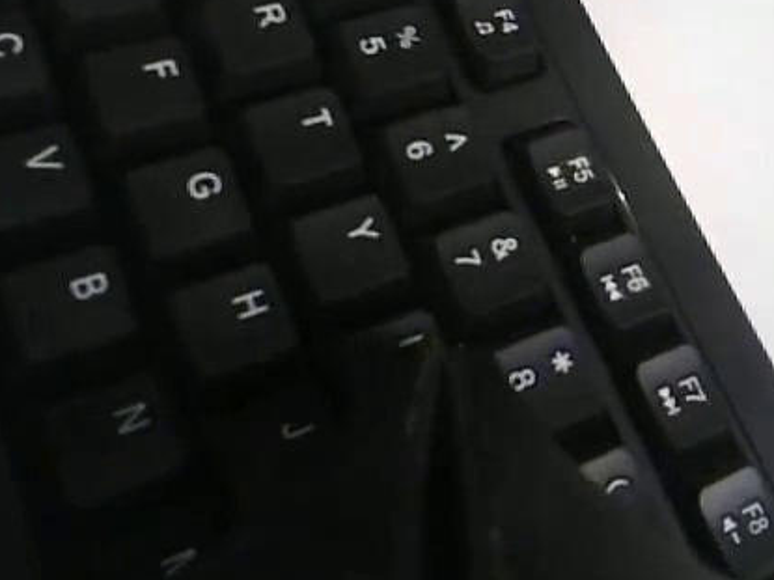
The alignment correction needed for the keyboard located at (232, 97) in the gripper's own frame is 31 millimetres left and 40 millimetres up.
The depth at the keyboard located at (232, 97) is 138 millimetres.
